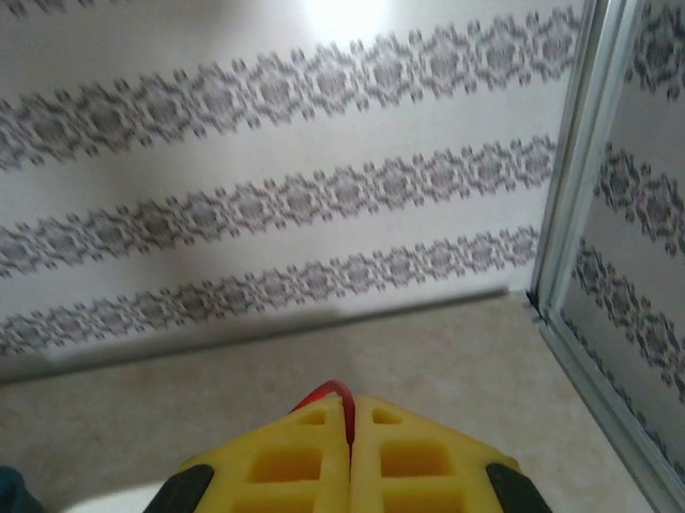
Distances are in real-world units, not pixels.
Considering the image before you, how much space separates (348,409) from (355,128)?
428mm

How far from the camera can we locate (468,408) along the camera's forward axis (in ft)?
1.624

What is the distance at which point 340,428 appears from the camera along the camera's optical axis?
7.5cm

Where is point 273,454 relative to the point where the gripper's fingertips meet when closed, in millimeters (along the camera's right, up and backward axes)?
(-12, 2, 22)

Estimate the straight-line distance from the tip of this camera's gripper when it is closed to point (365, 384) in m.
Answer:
0.465

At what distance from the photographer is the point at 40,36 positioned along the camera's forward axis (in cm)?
38.5

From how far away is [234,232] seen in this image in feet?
1.756

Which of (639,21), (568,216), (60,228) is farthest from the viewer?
(568,216)

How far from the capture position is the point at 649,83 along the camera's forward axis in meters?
0.396

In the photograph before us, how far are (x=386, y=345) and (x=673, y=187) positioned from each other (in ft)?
1.203

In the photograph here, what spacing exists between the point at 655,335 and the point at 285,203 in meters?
0.440

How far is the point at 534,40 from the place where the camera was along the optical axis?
17.02 inches

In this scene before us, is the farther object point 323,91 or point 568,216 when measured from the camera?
point 568,216

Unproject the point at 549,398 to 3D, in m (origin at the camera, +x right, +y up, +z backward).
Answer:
(0.244, -0.162, -0.492)

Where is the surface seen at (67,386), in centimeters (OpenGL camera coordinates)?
(-39.5, -18.0, -59.9)

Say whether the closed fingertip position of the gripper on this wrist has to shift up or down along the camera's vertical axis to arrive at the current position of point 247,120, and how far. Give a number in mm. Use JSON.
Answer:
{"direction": "up", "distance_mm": 187}

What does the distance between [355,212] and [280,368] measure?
0.774 ft

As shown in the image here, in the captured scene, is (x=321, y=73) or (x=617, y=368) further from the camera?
(x=617, y=368)

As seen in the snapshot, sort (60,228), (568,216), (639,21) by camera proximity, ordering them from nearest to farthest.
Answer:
(639,21) → (60,228) → (568,216)

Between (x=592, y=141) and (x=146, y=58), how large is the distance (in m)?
0.483

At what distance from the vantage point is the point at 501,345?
559 mm

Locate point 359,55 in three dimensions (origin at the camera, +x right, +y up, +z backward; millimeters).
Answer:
(17, 210, -425)

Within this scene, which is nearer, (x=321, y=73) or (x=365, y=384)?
(x=321, y=73)

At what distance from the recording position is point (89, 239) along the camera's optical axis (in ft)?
1.696

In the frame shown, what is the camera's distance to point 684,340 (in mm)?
410

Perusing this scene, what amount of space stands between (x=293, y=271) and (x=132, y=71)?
0.987 feet

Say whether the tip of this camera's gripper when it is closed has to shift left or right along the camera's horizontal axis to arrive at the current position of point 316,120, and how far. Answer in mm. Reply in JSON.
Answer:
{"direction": "left", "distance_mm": 30}
